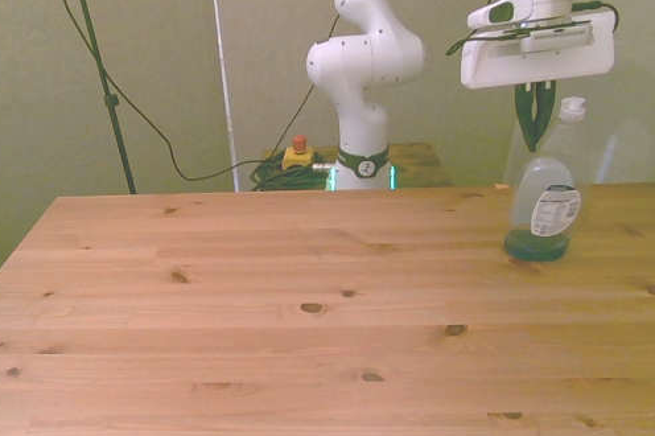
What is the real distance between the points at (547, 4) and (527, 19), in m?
0.03
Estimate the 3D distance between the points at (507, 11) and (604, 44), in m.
0.14
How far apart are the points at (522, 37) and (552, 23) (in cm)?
3.8
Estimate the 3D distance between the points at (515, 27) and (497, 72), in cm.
5.9
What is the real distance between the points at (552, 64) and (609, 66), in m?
0.07
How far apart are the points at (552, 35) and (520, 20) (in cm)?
5.5
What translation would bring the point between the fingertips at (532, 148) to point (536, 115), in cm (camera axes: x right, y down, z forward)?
-0.4, -4.4, -2.0
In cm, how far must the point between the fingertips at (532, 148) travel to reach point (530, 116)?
5.0
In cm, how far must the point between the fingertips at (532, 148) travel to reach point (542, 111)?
5.5
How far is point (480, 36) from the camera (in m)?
0.69
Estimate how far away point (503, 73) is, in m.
0.71
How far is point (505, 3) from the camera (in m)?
0.67
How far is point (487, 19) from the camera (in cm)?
67.6
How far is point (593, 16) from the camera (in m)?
0.68
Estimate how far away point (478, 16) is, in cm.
68.4
